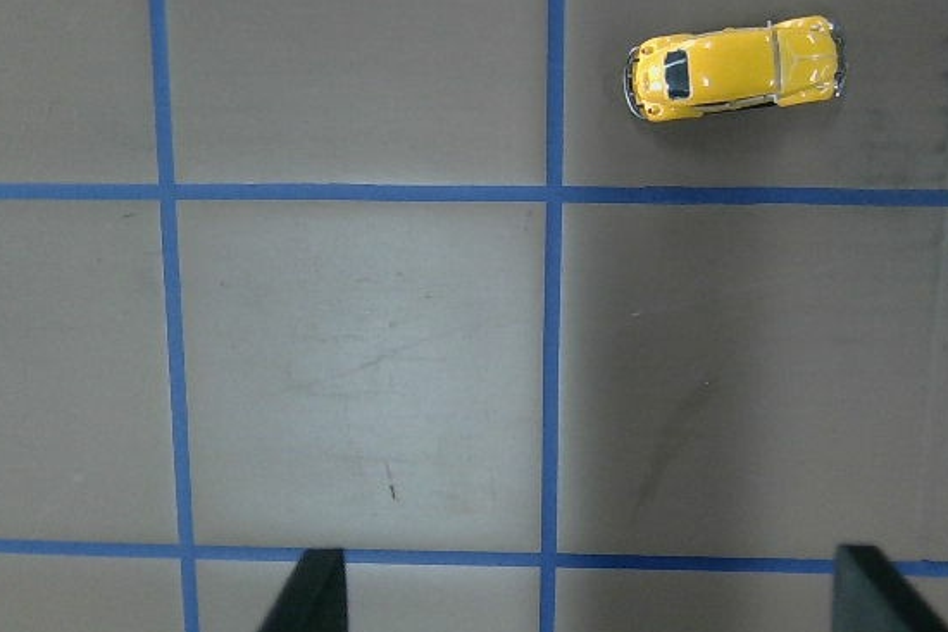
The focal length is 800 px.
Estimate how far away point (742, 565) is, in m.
0.52
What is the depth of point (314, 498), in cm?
52.2
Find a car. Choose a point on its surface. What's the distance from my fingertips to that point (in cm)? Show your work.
Where the fingertips would meet: pixel (595, 561), depth ≈ 16.0 cm
Car: pixel (776, 64), depth ≈ 42.7 cm
Forward = object depth - fingertip depth = 42.7 - 16.0 = 26.7 cm
Right of the fingertips ≈ 11.7 cm
Down from the fingertips ≈ -16.9 cm
Straight-line distance = sqrt(forward^2 + right^2 + down^2) = sqrt(26.7^2 + 11.7^2 + (-16.9)^2) = 33.7 cm
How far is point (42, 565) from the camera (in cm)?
53.6
